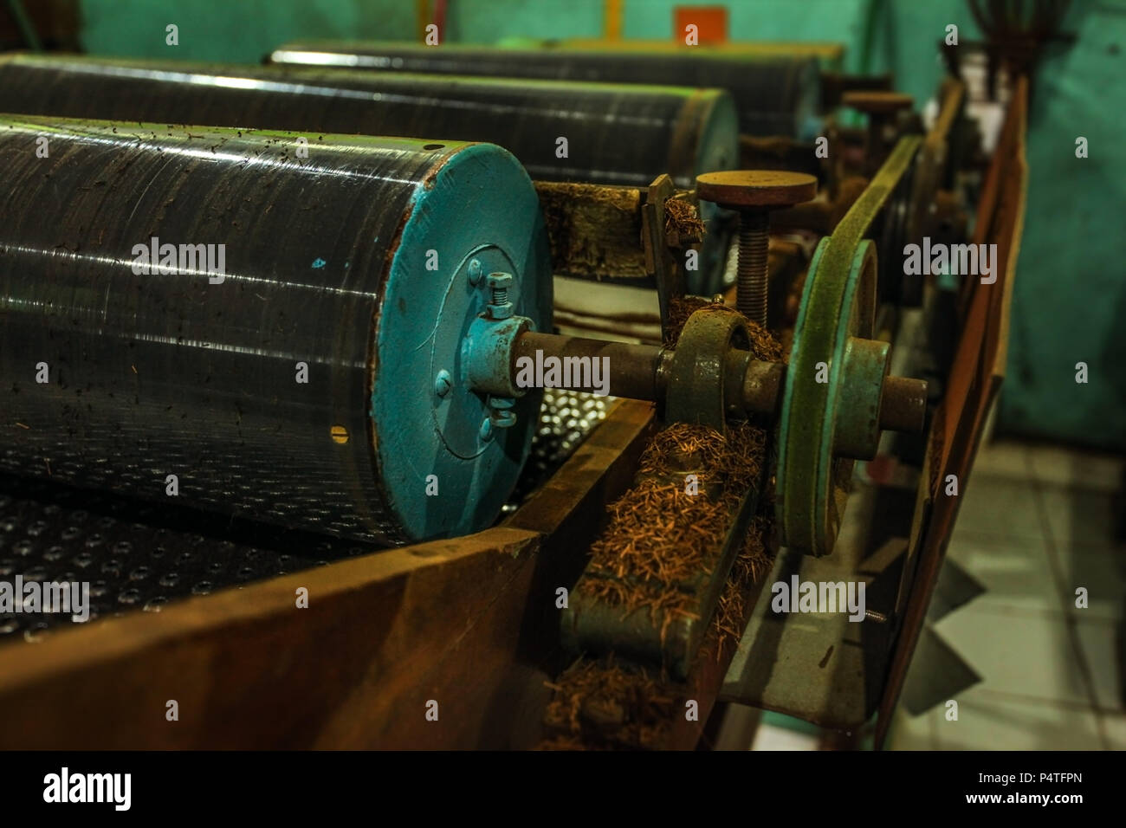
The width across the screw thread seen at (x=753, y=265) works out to 19mm.
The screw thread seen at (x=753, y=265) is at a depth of 899mm.
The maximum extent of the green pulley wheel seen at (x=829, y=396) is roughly 181mm.
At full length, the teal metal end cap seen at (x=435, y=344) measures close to 249mm.
